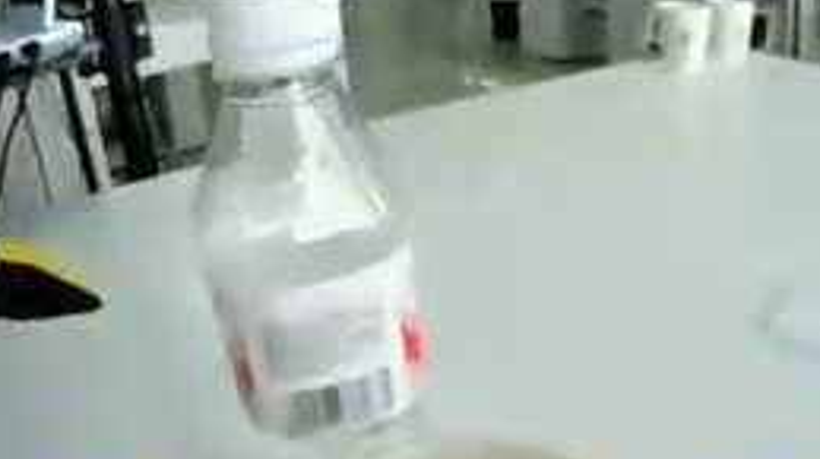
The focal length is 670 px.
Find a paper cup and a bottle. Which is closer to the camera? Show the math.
Paper cup: at (682, 26), depth ≈ 76.8 cm
Bottle: at (302, 242), depth ≈ 15.4 cm
Compare the depths: 15.4 < 76.8
Closer: bottle
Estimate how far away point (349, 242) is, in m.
0.16
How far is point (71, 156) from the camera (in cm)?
156.2
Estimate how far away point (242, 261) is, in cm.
15.5
